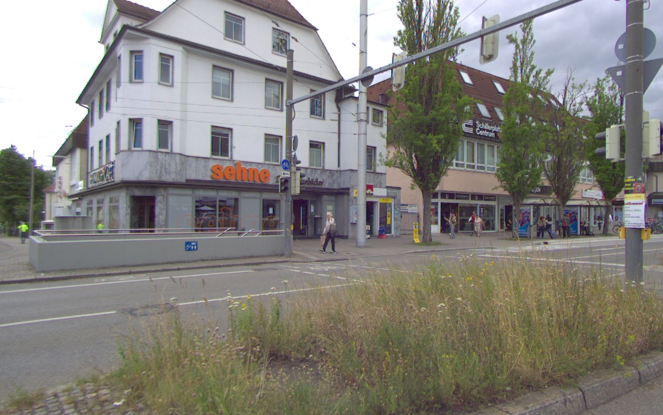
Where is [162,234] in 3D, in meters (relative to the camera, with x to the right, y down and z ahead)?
(-6.72, 1.05, 16.46)

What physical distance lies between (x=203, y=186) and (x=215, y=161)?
1.38 meters

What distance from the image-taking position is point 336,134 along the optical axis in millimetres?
25680

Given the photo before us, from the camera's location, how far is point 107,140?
23.0m

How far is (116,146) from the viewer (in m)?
19.4

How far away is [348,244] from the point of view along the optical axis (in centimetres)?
1919

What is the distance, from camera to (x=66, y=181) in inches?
1566

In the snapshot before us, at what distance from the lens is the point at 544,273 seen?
151 inches

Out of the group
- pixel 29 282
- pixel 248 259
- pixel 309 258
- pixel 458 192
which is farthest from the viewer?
pixel 458 192

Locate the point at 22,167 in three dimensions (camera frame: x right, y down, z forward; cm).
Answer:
(-5699, -707, 7669)

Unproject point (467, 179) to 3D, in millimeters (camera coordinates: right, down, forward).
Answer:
(10505, -2081, 30839)

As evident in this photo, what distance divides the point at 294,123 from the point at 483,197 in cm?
1825

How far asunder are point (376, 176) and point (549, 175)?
13.6 metres

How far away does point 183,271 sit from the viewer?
37.1 feet

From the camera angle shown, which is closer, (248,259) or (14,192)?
(248,259)

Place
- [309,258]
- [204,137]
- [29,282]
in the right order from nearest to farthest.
[29,282] → [309,258] → [204,137]

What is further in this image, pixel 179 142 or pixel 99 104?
pixel 99 104

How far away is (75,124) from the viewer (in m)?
35.7

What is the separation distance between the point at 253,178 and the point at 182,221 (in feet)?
14.1

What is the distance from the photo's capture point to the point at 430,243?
20176 millimetres

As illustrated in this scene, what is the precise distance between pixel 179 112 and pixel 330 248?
9.54 m

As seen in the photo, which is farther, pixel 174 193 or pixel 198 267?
pixel 174 193

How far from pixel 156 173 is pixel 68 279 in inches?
370
